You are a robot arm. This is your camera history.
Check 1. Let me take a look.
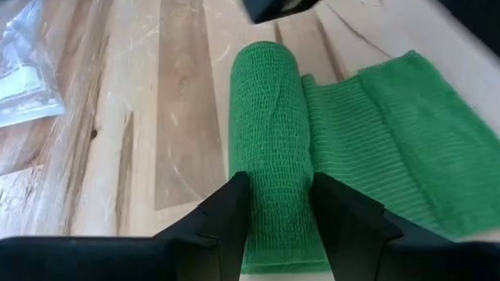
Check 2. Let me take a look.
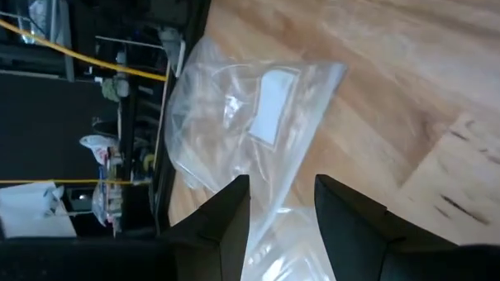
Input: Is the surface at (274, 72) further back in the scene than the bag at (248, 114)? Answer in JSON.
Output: {"result": false}
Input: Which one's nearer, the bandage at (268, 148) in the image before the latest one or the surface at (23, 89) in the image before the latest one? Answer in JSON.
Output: {"result": "bandage at (268, 148) in the image before the latest one"}
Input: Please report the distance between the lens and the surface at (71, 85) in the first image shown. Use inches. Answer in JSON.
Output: {"result_in": 8.1}
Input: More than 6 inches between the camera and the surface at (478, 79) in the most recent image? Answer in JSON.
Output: {"result": false}
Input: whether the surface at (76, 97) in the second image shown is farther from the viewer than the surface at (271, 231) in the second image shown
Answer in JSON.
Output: {"result": true}
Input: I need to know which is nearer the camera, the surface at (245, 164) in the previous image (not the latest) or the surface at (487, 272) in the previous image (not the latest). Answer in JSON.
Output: {"result": "surface at (487, 272) in the previous image (not the latest)"}
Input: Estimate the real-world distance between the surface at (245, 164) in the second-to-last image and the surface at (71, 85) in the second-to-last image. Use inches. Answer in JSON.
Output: {"result_in": 6.7}
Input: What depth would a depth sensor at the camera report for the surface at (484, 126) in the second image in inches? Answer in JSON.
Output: {"result_in": 3.5}
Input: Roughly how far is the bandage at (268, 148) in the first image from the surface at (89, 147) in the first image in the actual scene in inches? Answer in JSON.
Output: {"result_in": 4.9}
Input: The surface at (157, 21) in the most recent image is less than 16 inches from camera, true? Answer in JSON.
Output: {"result": true}
